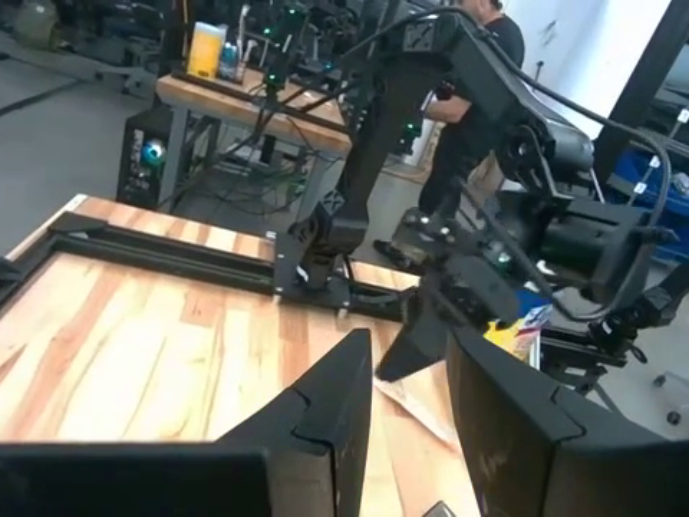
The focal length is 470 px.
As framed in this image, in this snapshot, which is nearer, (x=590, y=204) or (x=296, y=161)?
(x=590, y=204)

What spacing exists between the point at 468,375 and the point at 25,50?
18.086ft

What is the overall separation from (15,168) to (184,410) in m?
2.737

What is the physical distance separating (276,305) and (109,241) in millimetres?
261

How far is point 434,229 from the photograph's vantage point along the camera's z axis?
1.237 ft

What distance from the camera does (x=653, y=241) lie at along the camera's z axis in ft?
1.107

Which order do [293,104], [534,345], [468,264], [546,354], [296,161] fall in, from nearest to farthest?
1. [468,264]
2. [534,345]
3. [546,354]
4. [293,104]
5. [296,161]

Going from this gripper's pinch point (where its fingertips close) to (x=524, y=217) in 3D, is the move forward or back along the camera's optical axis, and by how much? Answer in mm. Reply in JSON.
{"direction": "forward", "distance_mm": 277}

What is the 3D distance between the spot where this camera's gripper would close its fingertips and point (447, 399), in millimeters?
572

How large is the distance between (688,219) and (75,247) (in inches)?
226.47

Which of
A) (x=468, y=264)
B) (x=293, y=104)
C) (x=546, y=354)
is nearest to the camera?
(x=468, y=264)

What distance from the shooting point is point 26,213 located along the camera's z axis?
2.283 m

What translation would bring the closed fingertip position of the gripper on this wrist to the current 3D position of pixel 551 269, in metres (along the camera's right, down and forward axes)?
(0.152, -0.011, 0.259)

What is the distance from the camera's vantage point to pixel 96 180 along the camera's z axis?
2775mm

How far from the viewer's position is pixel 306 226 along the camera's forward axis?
2.395 feet

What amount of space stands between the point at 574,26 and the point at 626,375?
331.6cm

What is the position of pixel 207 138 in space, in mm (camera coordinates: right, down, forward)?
(-842, -740, 2925)

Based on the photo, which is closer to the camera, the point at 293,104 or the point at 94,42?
the point at 293,104

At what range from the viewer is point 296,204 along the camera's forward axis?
3.017 meters

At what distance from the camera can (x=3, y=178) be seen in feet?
8.114

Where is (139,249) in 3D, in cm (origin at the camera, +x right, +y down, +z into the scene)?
(-30.7, -1.4, 71.7)

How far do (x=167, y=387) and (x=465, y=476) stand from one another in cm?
35.2

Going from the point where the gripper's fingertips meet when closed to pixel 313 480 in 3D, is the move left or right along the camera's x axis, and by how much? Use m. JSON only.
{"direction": "left", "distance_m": 0.020}

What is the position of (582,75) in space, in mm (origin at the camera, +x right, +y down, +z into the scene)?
(2186, -1685, 4140)

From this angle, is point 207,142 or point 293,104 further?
point 207,142

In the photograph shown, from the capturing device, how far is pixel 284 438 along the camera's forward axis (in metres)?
0.059

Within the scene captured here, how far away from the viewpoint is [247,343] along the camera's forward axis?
62.0 centimetres
